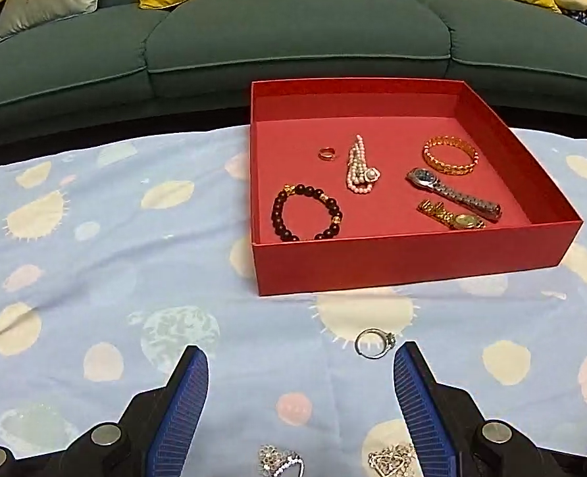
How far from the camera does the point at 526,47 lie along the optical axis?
32.13 inches

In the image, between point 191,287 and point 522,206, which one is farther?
point 522,206

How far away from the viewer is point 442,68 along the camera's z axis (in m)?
0.862

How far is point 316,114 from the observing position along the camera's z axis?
0.427 meters

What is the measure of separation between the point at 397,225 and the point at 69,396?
0.267 metres

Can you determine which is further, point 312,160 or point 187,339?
point 312,160

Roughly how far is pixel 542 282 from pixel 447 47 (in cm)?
76.1

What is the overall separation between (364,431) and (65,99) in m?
0.957

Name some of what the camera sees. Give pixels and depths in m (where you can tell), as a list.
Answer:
- table [36,272]: 0.284 m
- red tray [415,259]: 0.252 m
- ring [374,343]

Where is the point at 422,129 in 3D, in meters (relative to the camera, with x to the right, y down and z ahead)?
(0.139, -0.119, 0.417)

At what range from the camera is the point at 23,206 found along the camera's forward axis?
0.339 meters

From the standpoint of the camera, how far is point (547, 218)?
28.7 cm

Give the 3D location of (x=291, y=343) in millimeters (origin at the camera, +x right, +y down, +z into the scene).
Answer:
(-2, 63, 240)

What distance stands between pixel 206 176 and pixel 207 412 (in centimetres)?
21.8

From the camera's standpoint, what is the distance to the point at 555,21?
88.6 cm

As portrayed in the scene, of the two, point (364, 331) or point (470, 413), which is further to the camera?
point (364, 331)

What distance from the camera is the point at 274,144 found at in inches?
15.63

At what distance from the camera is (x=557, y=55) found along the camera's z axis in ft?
2.679
